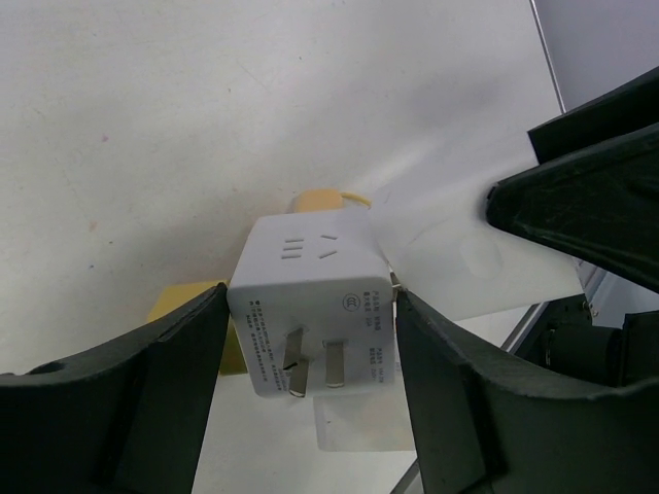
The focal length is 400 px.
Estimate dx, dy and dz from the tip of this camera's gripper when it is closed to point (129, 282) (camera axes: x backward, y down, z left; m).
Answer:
(-0.040, -0.002, 0.088)

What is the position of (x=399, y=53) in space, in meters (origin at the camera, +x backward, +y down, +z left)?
(-0.312, -0.153, -0.055)

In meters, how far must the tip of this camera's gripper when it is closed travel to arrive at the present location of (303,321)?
0.011

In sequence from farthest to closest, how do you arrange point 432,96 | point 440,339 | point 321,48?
point 432,96, point 321,48, point 440,339

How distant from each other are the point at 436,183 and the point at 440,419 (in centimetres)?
7.2

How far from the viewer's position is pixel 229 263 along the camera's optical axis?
220mm

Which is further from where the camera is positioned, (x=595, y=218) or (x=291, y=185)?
(x=291, y=185)

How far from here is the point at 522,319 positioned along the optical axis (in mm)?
401

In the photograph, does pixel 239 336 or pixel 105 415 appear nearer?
pixel 105 415

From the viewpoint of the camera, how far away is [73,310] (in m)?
0.175

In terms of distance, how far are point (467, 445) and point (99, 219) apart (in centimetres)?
17.8

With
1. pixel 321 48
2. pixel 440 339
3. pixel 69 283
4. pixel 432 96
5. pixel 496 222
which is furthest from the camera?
pixel 432 96

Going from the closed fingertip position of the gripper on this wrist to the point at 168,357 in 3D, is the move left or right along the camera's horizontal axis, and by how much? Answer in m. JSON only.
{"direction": "left", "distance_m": 0.032}

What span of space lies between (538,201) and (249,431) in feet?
0.622

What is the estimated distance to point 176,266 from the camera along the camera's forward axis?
0.203 m

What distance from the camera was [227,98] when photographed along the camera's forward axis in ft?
0.737

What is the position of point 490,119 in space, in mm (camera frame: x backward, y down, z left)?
(-386, -125, -157)

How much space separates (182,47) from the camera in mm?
211

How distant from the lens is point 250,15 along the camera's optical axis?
0.236m

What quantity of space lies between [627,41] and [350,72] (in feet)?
1.324

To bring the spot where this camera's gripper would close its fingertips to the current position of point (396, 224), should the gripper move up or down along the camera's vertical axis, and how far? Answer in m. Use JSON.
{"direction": "up", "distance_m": 0.026}

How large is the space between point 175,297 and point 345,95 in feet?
0.590

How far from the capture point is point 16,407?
0.049m

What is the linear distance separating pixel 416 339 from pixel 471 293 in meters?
0.031

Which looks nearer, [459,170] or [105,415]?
[105,415]

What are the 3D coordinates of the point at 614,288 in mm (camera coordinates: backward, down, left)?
(-572, 56, -411)

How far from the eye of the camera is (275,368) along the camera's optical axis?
0.495ft
